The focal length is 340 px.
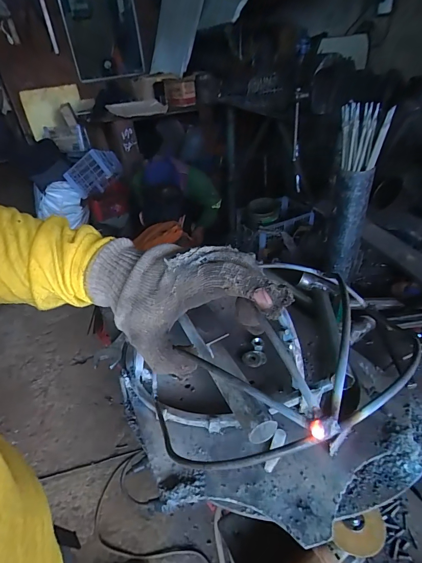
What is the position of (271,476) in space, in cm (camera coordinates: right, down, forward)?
(5.8, 18.8, 32.7)

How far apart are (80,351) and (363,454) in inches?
60.00

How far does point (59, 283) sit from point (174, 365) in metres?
0.123

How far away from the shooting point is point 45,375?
1.542 m

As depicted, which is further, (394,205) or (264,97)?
(394,205)

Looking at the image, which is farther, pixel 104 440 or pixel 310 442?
pixel 104 440

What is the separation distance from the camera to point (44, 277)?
29.1 centimetres

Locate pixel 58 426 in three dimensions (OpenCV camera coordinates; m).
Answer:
(-0.602, 0.573, 1.339)

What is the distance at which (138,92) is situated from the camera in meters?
2.484

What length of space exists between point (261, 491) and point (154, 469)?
106mm

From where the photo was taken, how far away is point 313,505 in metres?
0.305

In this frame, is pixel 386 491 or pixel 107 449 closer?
pixel 386 491

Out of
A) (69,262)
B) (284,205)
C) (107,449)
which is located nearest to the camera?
(69,262)

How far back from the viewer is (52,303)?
1.080 feet

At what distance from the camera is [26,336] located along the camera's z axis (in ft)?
5.754

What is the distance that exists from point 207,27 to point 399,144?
148.0 cm

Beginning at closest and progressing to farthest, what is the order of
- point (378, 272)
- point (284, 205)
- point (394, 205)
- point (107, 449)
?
point (378, 272)
point (107, 449)
point (394, 205)
point (284, 205)

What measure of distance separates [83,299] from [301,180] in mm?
2440

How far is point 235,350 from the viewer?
47.0 centimetres

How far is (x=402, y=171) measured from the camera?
179.8 centimetres

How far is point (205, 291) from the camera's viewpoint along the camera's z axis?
25.4 cm

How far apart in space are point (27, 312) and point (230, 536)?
5.448 feet

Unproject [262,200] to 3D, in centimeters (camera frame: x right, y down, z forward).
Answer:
(31.8, -49.6, 207.7)
